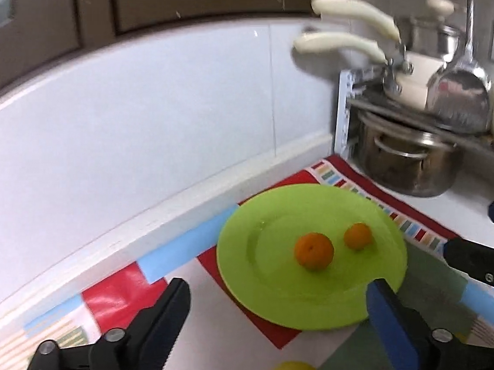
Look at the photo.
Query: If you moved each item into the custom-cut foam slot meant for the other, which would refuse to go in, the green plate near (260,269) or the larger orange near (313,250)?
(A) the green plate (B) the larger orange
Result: A
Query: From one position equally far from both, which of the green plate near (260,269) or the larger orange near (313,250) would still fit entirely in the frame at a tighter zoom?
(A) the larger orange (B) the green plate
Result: A
